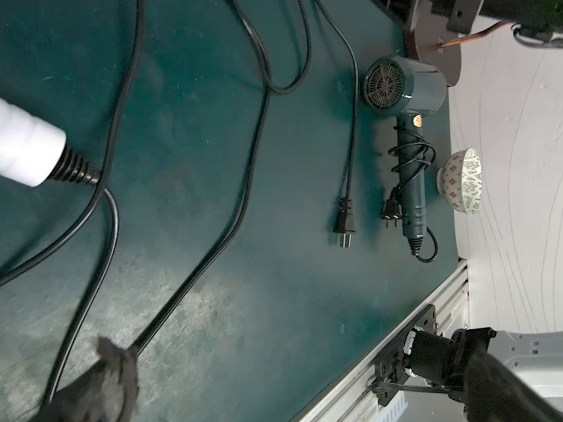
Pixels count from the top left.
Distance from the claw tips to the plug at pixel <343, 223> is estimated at 32.9cm.
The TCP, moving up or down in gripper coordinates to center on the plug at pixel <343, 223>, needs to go 15.0cm down.
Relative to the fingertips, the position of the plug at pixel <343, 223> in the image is higher.
